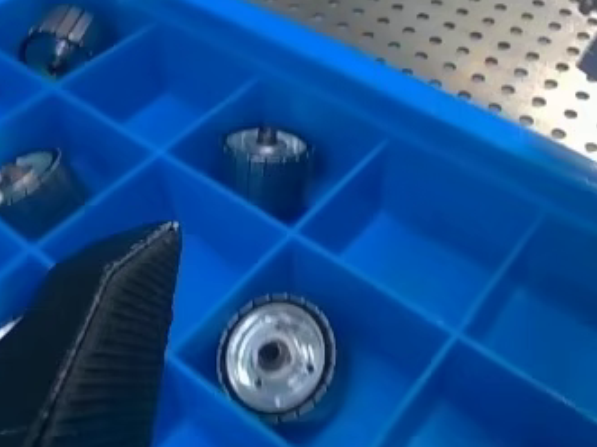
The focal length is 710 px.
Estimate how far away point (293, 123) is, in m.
0.262
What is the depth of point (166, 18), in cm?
28.5
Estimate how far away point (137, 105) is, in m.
0.287
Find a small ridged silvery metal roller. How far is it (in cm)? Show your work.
Position in the image: (266, 159)
Opposite edges: (225, 160), (307, 180)
Apparent span = √((307 − 225)² + (180 − 160)²) = 84 px
Physical span ≈ 3.0 cm
Distance from the camera = focal length × physical span ÷ apparent span = 710 × 3.0 ÷ 84 = 25.4 cm
